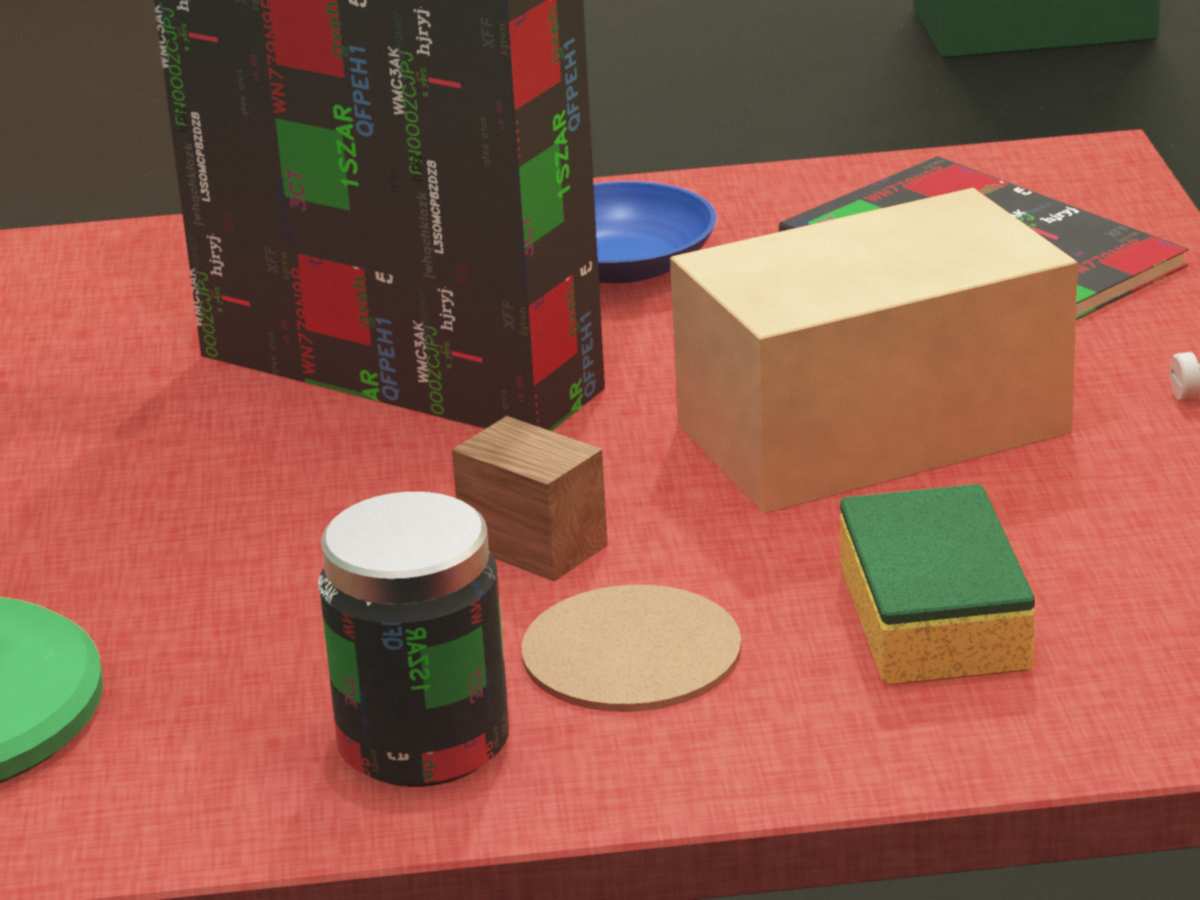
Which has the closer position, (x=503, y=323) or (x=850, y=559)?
(x=850, y=559)

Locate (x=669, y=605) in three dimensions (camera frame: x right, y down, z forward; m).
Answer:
(0.030, 0.066, 1.243)

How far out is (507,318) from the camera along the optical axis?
1.359 meters

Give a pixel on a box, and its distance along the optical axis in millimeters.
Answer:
[873, 347], 1297 millimeters

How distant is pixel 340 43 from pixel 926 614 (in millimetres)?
394

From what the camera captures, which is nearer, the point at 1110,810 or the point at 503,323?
the point at 1110,810

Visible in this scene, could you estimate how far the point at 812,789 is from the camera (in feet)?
3.698

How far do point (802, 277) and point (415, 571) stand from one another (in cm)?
30.6

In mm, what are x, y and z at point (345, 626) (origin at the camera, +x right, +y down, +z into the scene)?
(-97, 67, 1109)

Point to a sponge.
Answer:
(936,584)

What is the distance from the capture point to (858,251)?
4.405 ft

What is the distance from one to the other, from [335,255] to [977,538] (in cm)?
36.3

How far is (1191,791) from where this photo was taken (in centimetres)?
111.6

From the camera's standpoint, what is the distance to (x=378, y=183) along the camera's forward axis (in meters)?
1.364

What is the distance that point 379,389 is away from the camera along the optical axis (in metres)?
1.424

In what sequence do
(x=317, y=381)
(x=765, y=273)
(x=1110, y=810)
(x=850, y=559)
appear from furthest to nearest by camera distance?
1. (x=317, y=381)
2. (x=765, y=273)
3. (x=850, y=559)
4. (x=1110, y=810)

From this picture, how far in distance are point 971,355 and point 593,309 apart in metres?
0.191

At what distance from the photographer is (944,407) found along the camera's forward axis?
1.328 meters

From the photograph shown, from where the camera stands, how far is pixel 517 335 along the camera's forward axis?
136.0 centimetres
